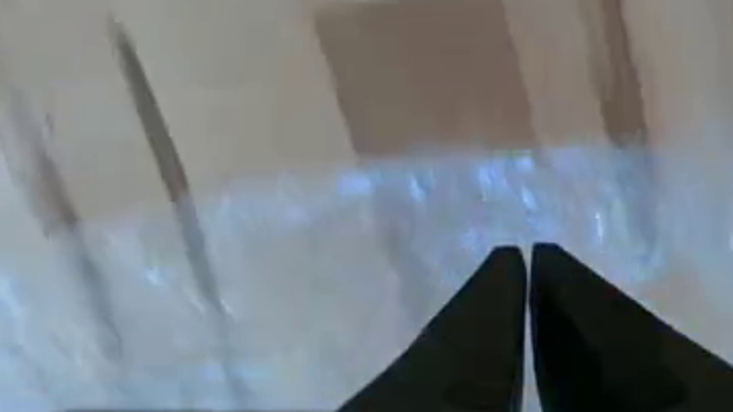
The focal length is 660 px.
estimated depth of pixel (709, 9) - 5.0 in.
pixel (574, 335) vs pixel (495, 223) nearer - Pixel (574, 335).
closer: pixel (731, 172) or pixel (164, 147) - Pixel (731, 172).
